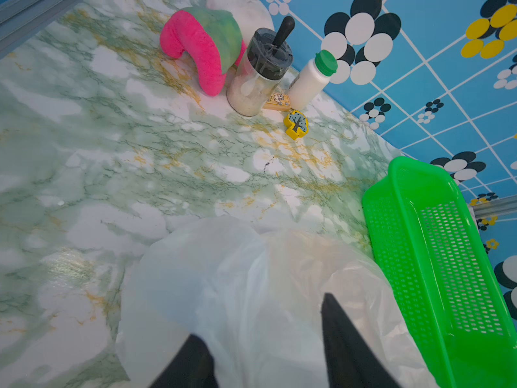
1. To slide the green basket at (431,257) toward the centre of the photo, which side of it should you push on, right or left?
right
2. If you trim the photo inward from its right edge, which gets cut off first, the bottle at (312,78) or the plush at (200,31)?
the bottle
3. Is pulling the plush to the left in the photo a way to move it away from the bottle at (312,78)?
yes
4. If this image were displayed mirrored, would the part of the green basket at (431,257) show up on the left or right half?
left
